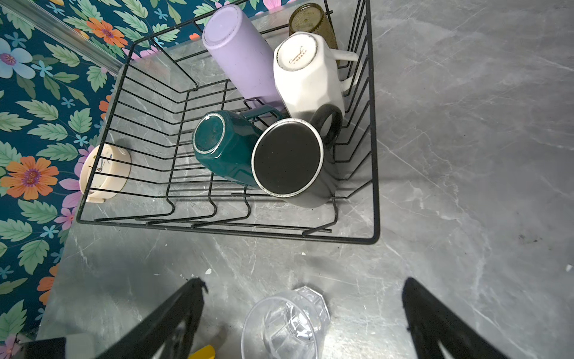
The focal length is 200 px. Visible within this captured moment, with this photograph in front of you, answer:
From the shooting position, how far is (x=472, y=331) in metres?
0.065

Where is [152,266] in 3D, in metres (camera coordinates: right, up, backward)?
(-0.291, -0.171, -0.393)

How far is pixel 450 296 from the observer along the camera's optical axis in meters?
0.228

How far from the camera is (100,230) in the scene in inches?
18.84

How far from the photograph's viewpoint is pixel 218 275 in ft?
1.109

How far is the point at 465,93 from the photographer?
0.274 meters

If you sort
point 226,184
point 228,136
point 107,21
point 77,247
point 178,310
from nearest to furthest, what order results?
point 178,310 < point 228,136 < point 226,184 < point 77,247 < point 107,21

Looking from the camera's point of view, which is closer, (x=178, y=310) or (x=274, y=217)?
(x=178, y=310)

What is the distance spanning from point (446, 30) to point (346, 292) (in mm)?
388

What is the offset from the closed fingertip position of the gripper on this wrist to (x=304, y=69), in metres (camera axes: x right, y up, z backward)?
(0.005, 0.150, -0.111)

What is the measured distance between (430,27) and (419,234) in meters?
0.299

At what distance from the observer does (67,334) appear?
1.407ft

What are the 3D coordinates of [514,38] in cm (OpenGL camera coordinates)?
(28.8, 17.1, -27.0)

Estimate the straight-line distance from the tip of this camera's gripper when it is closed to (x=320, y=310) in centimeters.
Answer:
21.5

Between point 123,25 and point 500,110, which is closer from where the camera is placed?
point 500,110

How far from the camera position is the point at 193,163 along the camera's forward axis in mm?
422

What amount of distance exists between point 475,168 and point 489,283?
0.123 meters

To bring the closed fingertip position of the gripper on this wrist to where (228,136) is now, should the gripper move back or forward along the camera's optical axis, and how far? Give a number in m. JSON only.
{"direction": "forward", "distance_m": 0.124}

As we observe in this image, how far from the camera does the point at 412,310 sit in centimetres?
8.5

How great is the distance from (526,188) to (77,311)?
813 mm

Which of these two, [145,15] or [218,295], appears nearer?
[218,295]

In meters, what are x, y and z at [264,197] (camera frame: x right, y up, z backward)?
(-0.062, -0.040, -0.344)

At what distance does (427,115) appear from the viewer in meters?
0.284

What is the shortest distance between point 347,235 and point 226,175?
0.590 ft

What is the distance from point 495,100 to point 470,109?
2.9 centimetres

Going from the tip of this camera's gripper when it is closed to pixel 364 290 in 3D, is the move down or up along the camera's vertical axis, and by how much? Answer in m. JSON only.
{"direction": "down", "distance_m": 0.091}

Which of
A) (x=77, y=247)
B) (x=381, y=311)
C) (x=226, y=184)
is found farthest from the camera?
(x=77, y=247)
